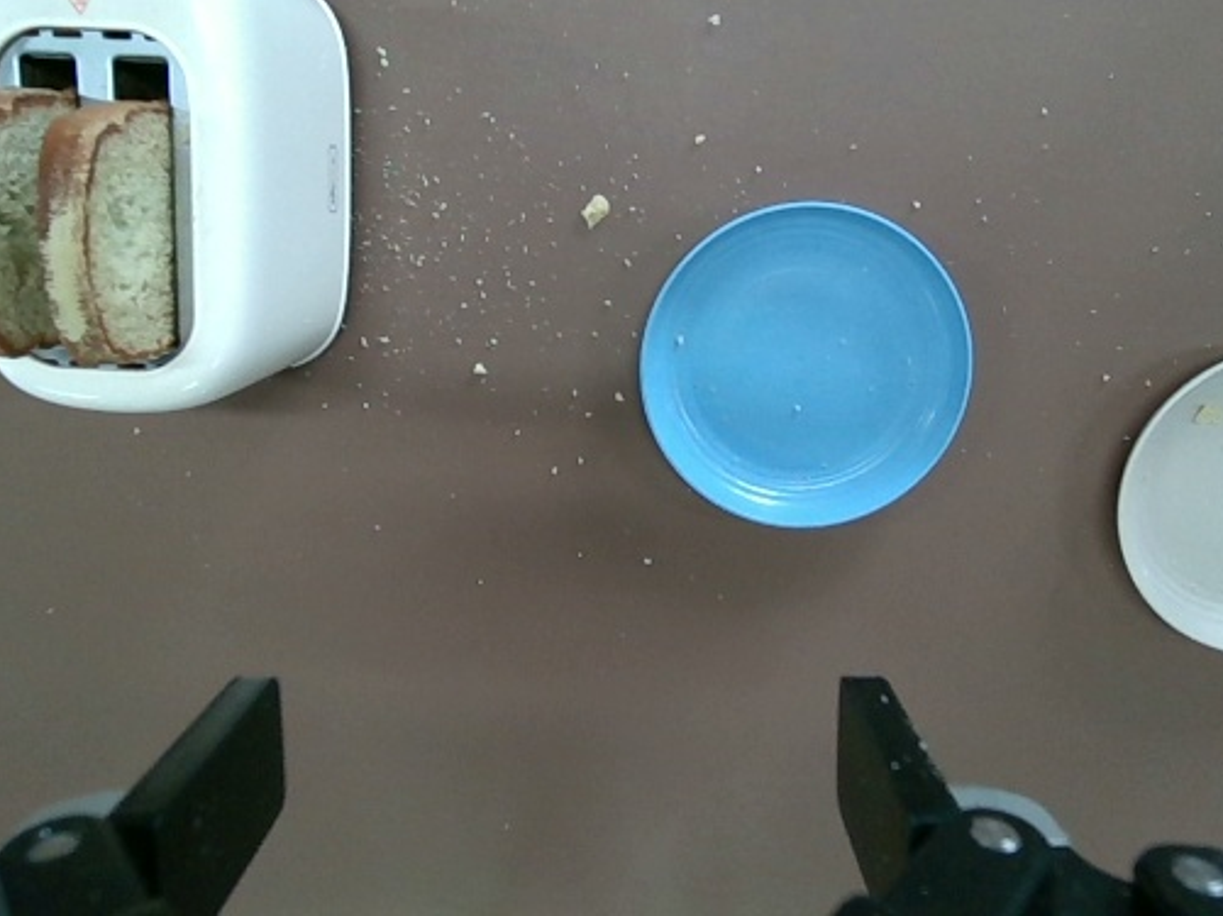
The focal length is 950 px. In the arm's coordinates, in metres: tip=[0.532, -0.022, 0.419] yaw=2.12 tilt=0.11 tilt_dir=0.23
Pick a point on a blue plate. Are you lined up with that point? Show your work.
Blue plate: pixel (806, 343)
Spot straight below the gripper: (630, 308)
Offset right in the image ≈ 0.107 m
Offset up in the image ≈ -0.022 m
Image right, in the arm's axes = (cos(yaw), sin(yaw)) = (cos(2.12), sin(2.12)) = (-0.522, 0.853)
Image up, in the arm's axes = (-sin(yaw), cos(yaw)) = (-0.853, -0.522)
Move = offset right · image right + offset up · image up = 0.107 · (-0.522, 0.853) + (-0.022) · (-0.853, -0.522) = (-0.037, 0.103) m
Goal = tip + move = (0.532, -0.022) + (-0.037, 0.103) = (0.495, 0.081) m
Length of the move = √((-0.037)² + 0.103²) = 0.109 m
Lined up (within 0.02 m)? 0.109 ≥ 0.02, so no
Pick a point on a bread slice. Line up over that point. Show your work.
Bread slice: pixel (108, 172)
Spot straight below the gripper: (630, 308)
Offset right in the image ≈ -0.198 m
Offset up in the image ≈ 0.092 m
Image right, in the arm's axes = (cos(yaw), sin(yaw)) = (cos(2.12), sin(2.12)) = (-0.522, 0.853)
Image up, in the arm's axes = (-sin(yaw), cos(yaw)) = (-0.853, -0.522)
Move = offset right · image right + offset up · image up = -0.198 · (-0.522, 0.853) + 0.092 · (-0.853, -0.522) = (0.025, -0.217) m
Goal = tip + move = (0.532, -0.022) + (0.025, -0.217) = (0.557, -0.239) m
Length of the move = √(0.025² + (-0.217)²) = 0.218 m
Already lined up (within 0.02 m)? 0.218 ≥ 0.02, so no
